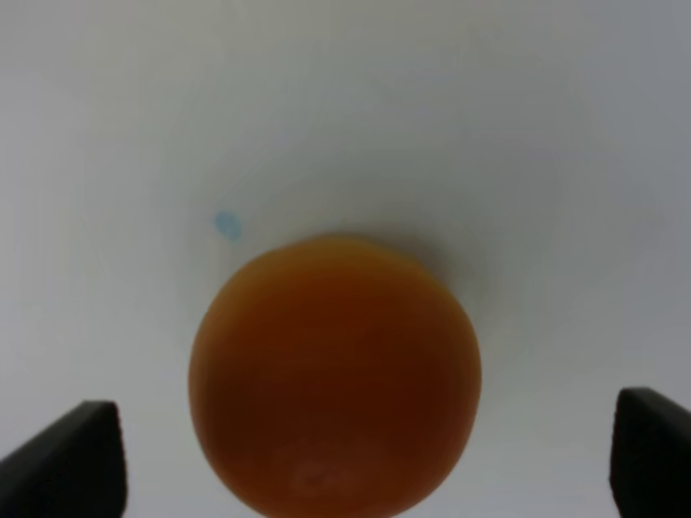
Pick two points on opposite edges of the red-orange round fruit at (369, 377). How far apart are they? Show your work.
Real size ≈ 6.4 cm
Endpoints: (189, 377), (479, 377)
Size in the image = 479 − 189 = 290 px
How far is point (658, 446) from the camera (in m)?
0.102
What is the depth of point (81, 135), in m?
0.155
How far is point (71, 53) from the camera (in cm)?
15.0
